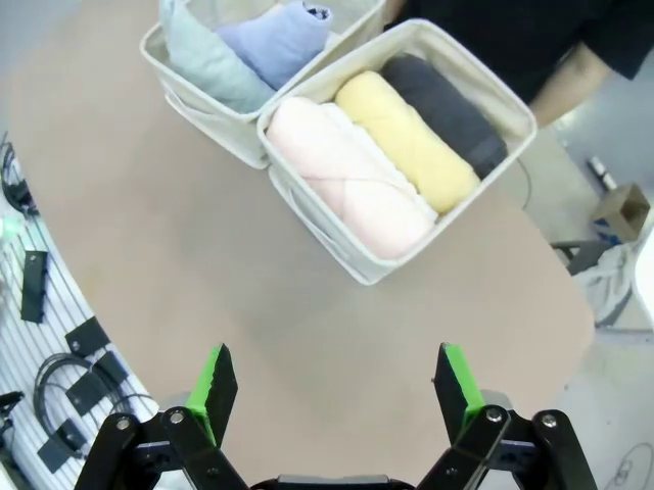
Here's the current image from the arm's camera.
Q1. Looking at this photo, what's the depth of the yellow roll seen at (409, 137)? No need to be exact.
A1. 448 mm

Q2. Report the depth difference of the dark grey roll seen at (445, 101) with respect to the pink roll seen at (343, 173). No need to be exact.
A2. 80 mm

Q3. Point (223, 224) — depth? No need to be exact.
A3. 496 mm

